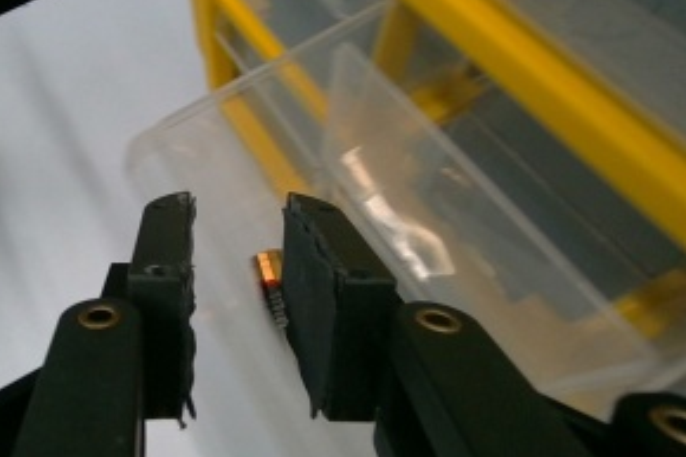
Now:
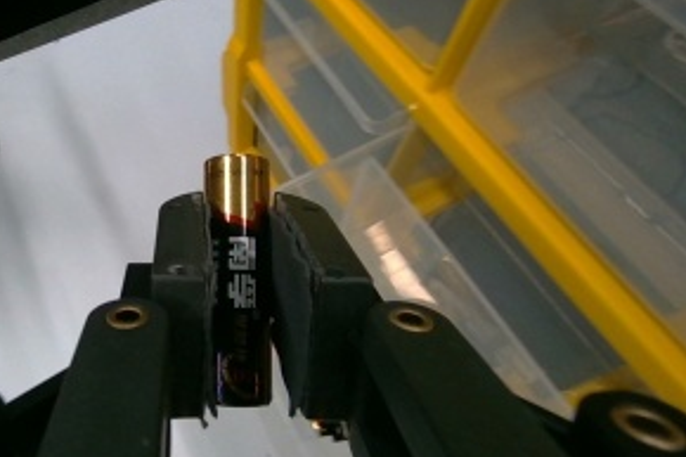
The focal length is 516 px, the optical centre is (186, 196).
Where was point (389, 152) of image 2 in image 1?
[369, 36]
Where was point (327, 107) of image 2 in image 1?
[302, 18]
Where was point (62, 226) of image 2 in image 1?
[39, 195]
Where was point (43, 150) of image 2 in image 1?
[16, 119]
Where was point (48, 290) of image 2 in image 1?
[27, 262]
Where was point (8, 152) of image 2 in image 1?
out of view
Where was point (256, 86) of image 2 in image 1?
[229, 15]
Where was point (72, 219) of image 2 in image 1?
[48, 187]
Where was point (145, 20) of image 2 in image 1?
out of view
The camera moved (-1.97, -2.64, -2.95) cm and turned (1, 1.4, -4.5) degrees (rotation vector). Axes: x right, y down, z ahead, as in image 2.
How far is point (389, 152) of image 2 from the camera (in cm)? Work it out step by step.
In image 1: (369, 36)
Lens distortion: small
Corrected for the turn = (369, 36) rotated by (-1, -1.4, 4.5) degrees = (365, 61)
Disparity in y = 61 - 152 = -91 px
Pixels from centre = 61 - 196 = -135 px
Depth = (focal length * move down - pixels from centre * move ahead) / disparity = (516 * (-2.64) - (-135) * (-2.95)) / (-91) = (-1362.24 - 398.25) / (-91) = -1760.49 / (-91) = 19.3 cm
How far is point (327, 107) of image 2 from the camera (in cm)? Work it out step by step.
In image 1: (302, 18)
Lens distortion: small
Corrected for the turn = (302, 18) rotated by (-1, -1.4, 4.5) degrees = (301, 38)
Disparity in y = 38 - 107 = -69 px
Pixels from centre = 38 - 196 = -158 px
Depth = (focal length * move down - pixels from centre * move ahead) / disparity = (516 * (-2.64) - (-158) * (-2.95)) / (-69) = (-1362.24 - 466.1) / (-69) = -1828.34 / (-69) = 26.5 cm
